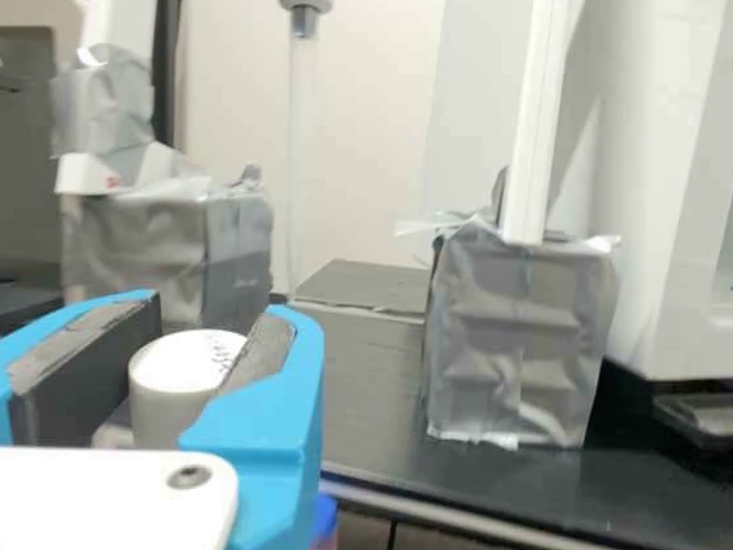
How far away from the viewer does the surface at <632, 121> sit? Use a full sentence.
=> The range from the camera to the surface at <632, 121> is 329 millimetres.
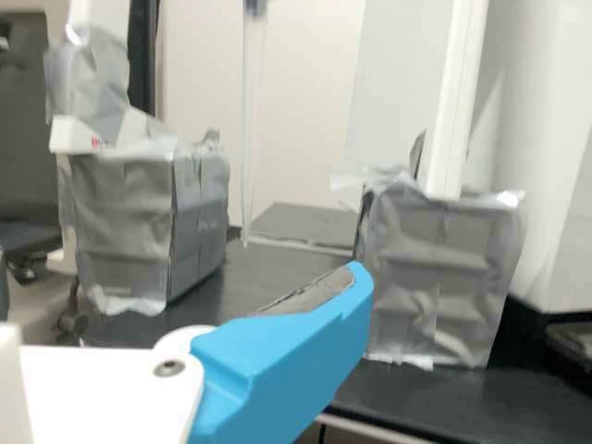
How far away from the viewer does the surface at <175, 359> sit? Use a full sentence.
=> The range from the camera to the surface at <175, 359> is 69 millimetres.
